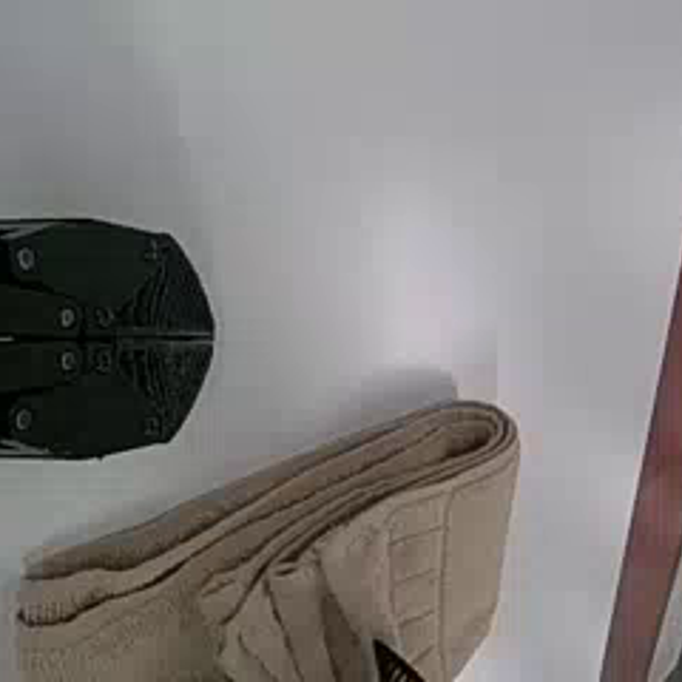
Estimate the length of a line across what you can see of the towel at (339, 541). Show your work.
Physical size ≈ 19.9 cm
Edges: (95, 541), (504, 541)
Apparent size = 504 - 95 = 409 px
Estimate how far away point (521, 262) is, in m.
0.339
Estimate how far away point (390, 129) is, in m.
0.251
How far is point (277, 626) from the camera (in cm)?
25.7
